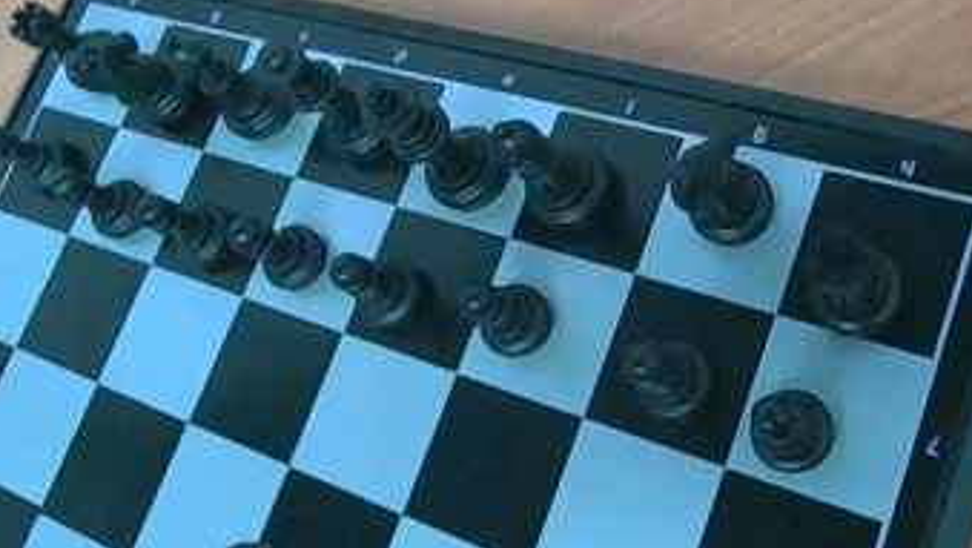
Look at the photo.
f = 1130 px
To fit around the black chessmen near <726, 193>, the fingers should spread 0.017 metres.
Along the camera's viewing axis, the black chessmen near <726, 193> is 0.216 metres out.
